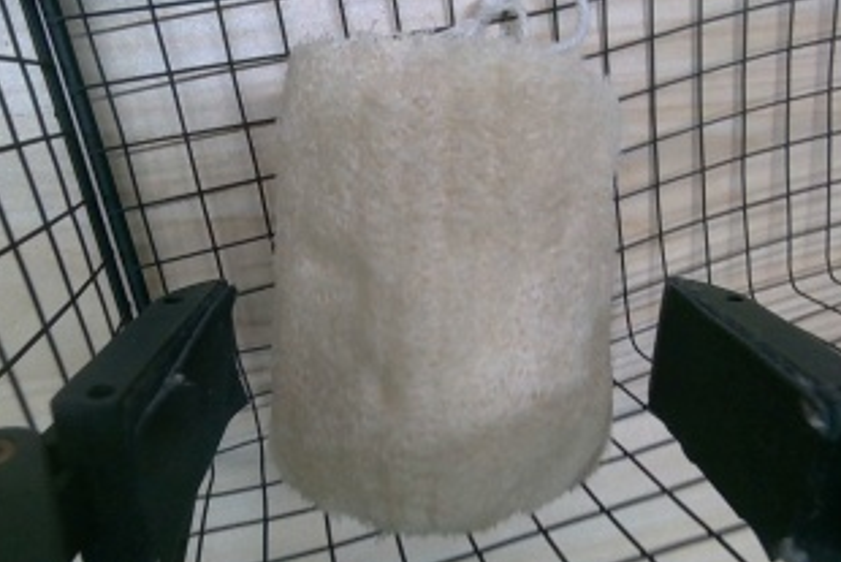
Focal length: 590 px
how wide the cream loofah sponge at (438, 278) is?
56 millimetres or so.

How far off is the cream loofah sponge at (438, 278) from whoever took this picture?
Approximately 87 millimetres.

